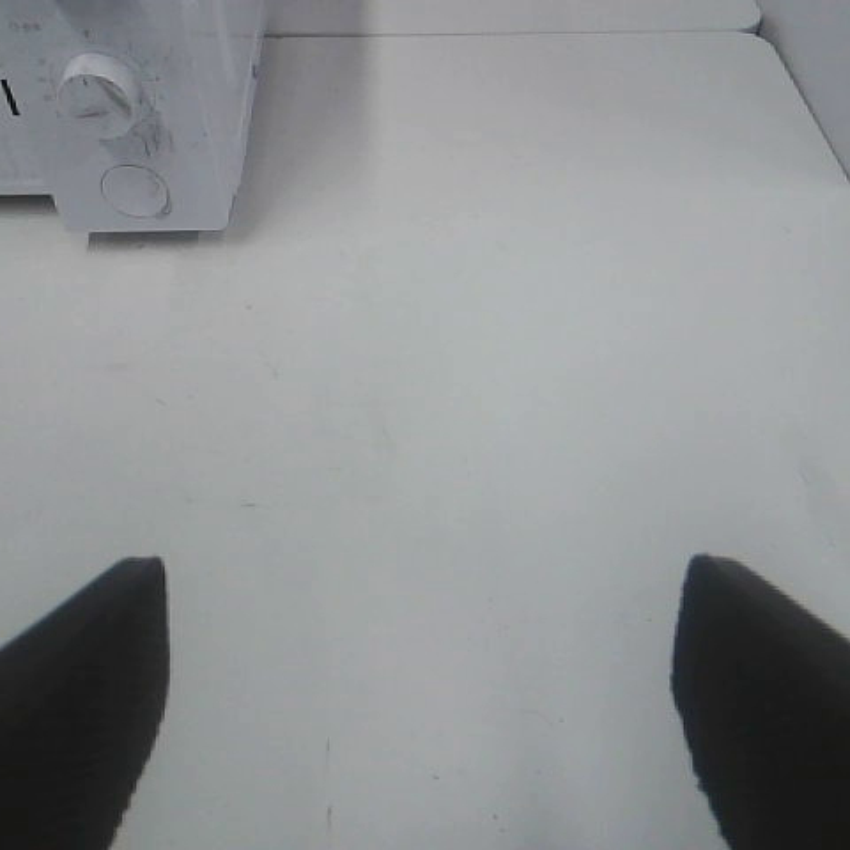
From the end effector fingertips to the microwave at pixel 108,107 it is 38.4 cm.
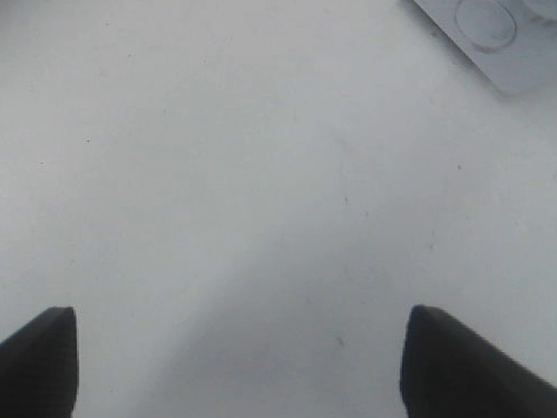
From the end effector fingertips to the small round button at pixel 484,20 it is 26.1 cm.
